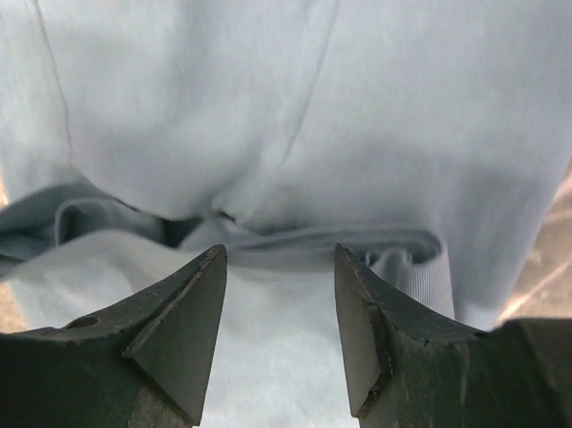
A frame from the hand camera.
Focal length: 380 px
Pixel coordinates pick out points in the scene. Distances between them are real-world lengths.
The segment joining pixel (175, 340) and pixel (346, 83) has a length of 4.1 inches.
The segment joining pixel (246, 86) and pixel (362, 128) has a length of 1.9 inches.
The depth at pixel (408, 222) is 5.8 inches.
